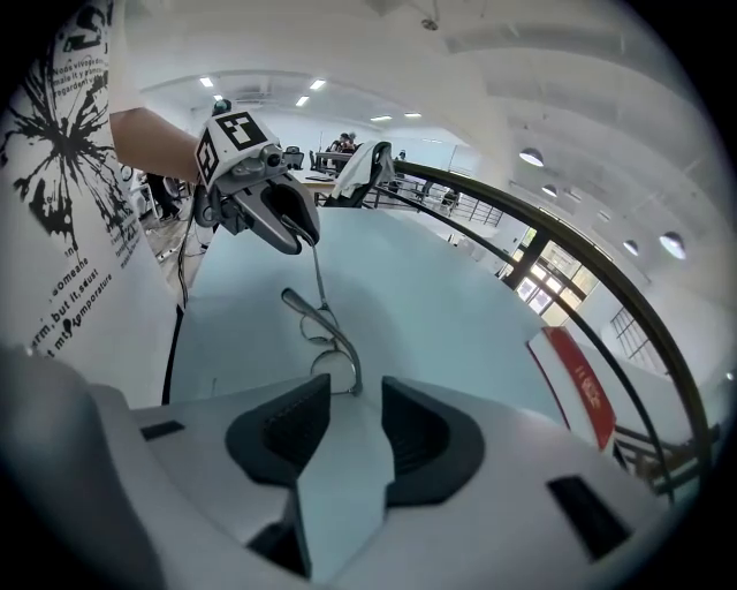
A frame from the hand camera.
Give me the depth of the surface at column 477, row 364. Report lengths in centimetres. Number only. 24.1
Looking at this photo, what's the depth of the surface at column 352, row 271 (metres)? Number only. 0.363
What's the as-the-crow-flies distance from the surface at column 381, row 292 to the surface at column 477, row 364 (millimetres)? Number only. 211
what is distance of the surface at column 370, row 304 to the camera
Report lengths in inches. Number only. 11.7
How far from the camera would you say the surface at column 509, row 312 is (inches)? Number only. 14.9
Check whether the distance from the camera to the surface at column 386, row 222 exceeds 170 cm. no
